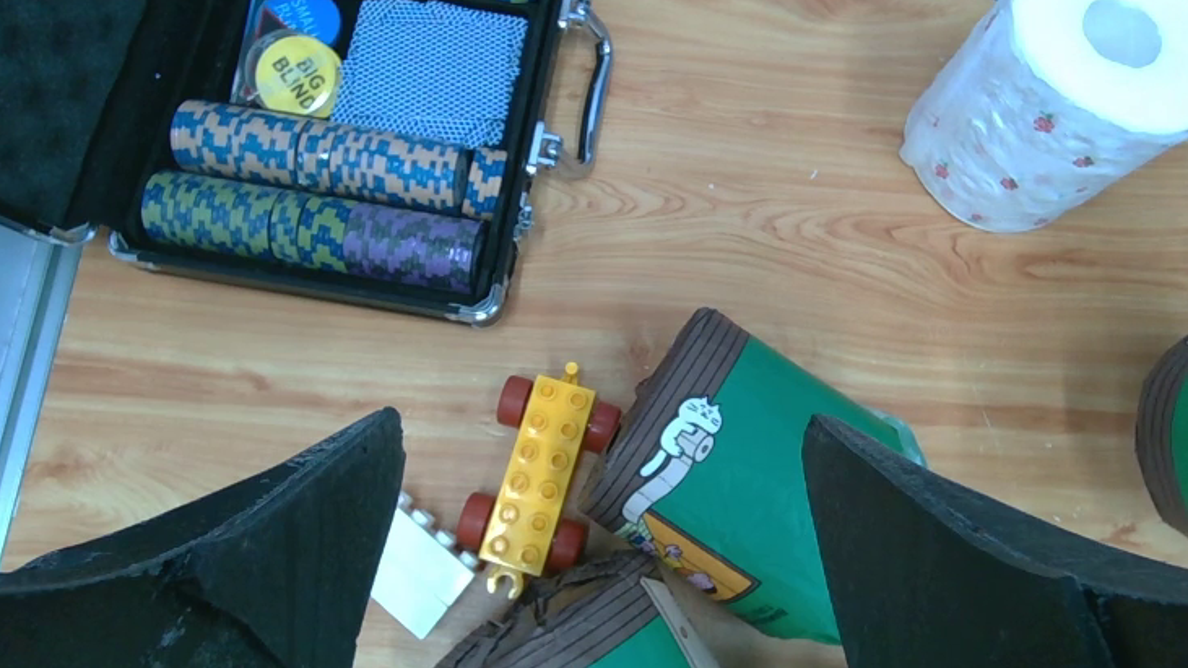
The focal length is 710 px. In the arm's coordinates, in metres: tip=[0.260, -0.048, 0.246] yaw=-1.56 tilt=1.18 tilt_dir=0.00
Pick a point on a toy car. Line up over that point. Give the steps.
Toy car: at (517, 530)
Where the gripper would land: (592, 492)
Offset right in the picture ~ -0.035 m
Offset up in the picture ~ -0.014 m
Picture right, in the arm's axes = (cos(yaw), sin(yaw)) = (cos(-1.56), sin(-1.56)) = (0.011, -1.000)
Picture up, in the arm's axes = (-sin(yaw), cos(yaw)) = (1.000, 0.011)
Move = offset right * picture right + offset up * picture up = -0.035 * (0.011, -1.000) + (-0.014) * (1.000, 0.011) = (-0.014, 0.035) m
Target = tip + move = (0.260, -0.048) + (-0.014, 0.035) = (0.246, -0.013) m
Length of the move = sqrt((-0.014)**2 + 0.035**2) = 0.038 m
Already lined up (within 0.02 m)? 0.038 >= 0.02, so no
